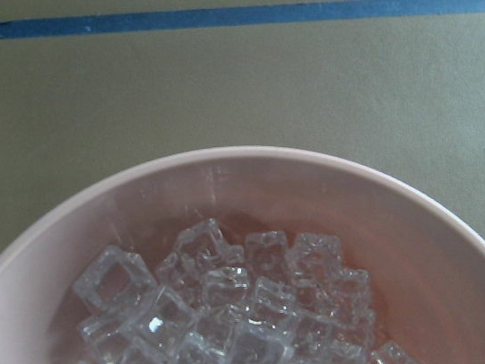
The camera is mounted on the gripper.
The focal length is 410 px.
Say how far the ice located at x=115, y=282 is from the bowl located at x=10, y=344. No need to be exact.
2 in
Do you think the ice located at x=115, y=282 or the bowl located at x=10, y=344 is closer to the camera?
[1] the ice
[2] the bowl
2
